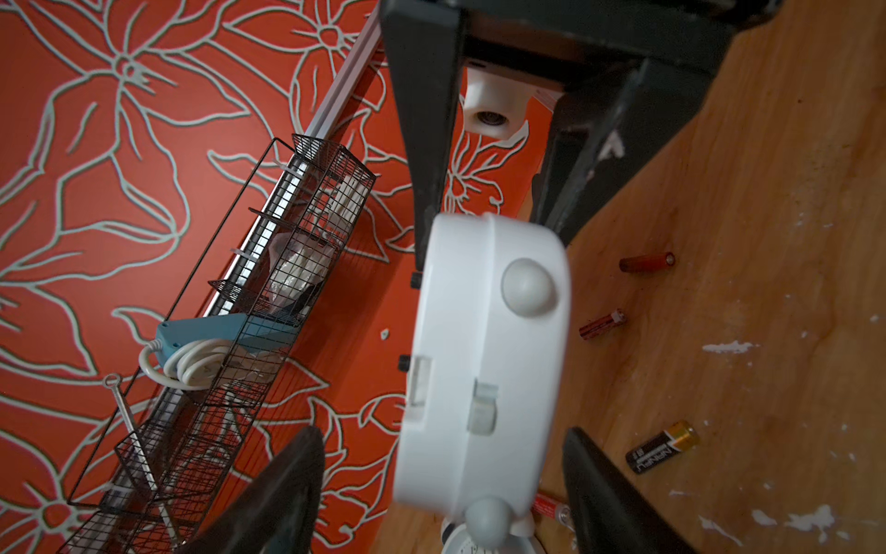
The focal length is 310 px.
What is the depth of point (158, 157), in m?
0.48
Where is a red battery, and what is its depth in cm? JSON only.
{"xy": [653, 262], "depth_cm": 27.8}
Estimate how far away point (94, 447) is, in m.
0.44
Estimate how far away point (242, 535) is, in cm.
6.2
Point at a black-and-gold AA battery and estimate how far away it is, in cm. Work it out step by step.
Position in the image: (678, 437)
Endpoints: (628, 463), (693, 429)
Size in the image = √((693 − 628)² + (463 − 429)²) = 73 px
True size ≈ 4.9 cm
Depth = focal length × true size ÷ size in the image = 310 × 4.9 ÷ 73 = 20.8 cm
